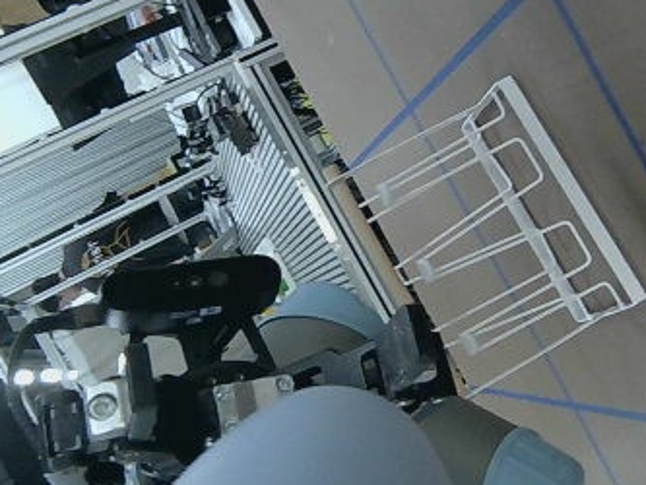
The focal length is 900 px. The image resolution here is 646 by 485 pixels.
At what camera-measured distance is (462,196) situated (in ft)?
3.333

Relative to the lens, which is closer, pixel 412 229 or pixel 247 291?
pixel 247 291

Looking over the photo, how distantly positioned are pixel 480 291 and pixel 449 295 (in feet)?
0.433

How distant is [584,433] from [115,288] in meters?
0.753

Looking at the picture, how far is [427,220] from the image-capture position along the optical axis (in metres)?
1.169

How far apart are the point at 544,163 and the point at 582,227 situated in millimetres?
67

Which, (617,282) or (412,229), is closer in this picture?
(617,282)

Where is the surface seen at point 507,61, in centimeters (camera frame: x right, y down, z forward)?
(15.9, -15.6, 75.9)

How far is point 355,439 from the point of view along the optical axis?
0.167m

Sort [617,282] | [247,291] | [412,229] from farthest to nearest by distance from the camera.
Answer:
[412,229], [617,282], [247,291]

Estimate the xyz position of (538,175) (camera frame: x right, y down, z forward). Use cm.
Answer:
(19.8, -6.2, 81.1)

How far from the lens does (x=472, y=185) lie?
0.969 metres

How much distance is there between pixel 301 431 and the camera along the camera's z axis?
16.8cm

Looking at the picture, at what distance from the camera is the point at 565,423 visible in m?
1.067

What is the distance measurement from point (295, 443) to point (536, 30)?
586 millimetres

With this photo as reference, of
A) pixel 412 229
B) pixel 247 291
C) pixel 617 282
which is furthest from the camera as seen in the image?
pixel 412 229

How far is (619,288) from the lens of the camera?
764mm

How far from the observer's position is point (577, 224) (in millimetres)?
785

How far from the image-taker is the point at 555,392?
1.051 meters

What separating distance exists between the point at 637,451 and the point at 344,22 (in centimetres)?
60.3

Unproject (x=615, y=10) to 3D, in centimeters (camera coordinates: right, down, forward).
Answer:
(19.6, -15.5, 58.3)

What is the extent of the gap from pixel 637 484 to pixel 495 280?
10.92 inches

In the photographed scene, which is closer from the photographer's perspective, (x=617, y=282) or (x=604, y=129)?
(x=604, y=129)
